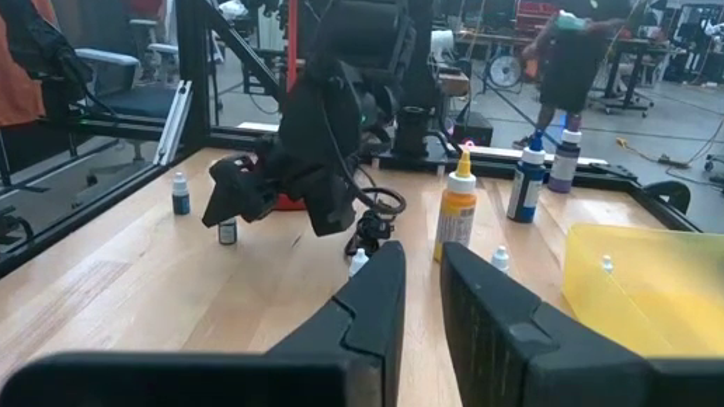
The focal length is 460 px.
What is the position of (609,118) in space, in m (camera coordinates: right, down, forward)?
(2.080, -0.713, 3.710)

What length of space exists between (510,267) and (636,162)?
3010 mm

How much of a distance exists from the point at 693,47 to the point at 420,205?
4.125 m

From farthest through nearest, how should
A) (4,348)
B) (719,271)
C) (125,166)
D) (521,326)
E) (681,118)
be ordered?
(681,118) → (125,166) → (719,271) → (4,348) → (521,326)

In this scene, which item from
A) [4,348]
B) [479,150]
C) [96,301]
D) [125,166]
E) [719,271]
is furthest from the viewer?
[479,150]

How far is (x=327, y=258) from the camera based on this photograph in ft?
1.589

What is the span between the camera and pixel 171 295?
407 millimetres

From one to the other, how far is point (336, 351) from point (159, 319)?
1.189 ft

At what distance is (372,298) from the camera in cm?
7.6

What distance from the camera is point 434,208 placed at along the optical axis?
626mm

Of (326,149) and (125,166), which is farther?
(125,166)

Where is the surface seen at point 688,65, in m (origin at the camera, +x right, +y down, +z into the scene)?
(2.694, -1.141, 3.603)

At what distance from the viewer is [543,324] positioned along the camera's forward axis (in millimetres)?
67

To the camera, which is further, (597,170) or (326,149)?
(597,170)

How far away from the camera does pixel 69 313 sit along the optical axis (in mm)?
373

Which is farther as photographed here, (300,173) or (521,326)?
(300,173)

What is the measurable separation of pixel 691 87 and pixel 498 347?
459.6cm

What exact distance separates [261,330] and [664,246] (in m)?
0.409

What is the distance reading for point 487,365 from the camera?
0.073 m

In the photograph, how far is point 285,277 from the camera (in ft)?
1.467

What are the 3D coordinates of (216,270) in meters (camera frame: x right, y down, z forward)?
(-0.141, 0.065, 0.450)

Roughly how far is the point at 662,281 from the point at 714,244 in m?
0.063

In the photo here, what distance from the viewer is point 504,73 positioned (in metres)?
3.520
